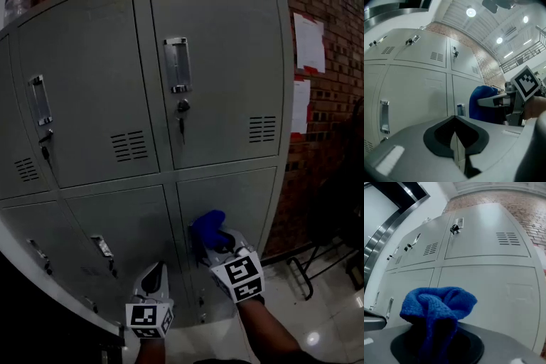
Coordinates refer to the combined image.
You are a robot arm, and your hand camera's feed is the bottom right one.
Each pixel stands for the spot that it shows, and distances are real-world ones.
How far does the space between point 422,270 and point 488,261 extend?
0.22 m

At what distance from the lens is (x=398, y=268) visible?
34.8 cm

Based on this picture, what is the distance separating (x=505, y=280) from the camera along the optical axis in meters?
0.15

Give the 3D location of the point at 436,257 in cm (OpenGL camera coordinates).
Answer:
(-6.9, 6.0, -26.1)

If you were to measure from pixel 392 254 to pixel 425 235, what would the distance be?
1.527ft

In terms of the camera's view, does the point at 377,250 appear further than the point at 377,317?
Yes

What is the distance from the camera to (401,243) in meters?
0.55

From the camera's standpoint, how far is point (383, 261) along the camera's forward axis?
0.47 m

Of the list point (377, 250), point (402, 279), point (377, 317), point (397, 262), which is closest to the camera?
point (377, 317)

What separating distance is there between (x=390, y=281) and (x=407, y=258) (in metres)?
0.19

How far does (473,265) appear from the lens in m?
0.20

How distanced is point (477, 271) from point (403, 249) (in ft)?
1.85

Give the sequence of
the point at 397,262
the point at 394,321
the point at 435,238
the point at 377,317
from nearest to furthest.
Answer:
the point at 377,317 < the point at 394,321 < the point at 435,238 < the point at 397,262

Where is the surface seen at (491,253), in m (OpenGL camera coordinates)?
(0.102, 0.056, -0.197)

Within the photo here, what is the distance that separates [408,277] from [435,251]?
6.32 inches

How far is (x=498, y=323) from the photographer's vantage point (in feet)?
0.37

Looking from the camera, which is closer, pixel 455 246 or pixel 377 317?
pixel 377 317

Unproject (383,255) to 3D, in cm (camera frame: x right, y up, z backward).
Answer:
(-67.4, 19.7, -47.7)

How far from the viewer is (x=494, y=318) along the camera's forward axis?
0.12m

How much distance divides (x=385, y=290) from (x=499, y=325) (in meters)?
0.56

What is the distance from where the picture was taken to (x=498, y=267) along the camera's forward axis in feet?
0.56

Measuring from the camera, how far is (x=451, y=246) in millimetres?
261
